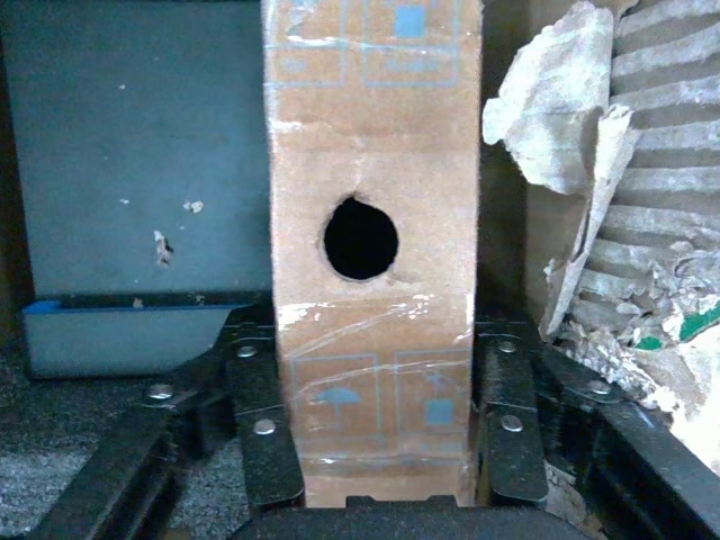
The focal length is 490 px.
The spot at pixel (34, 361) sits 11 inches from the camera.
The spot at pixel (32, 322) has a depth from the camera of 11 inches.
From the viewpoint of this photo, the spot at pixel (88, 329) is 11 inches away.
In camera coordinates, the spot at pixel (127, 135) has a depth of 11 inches.
The distance from the camera to the spot at pixel (149, 225) is 12 inches.
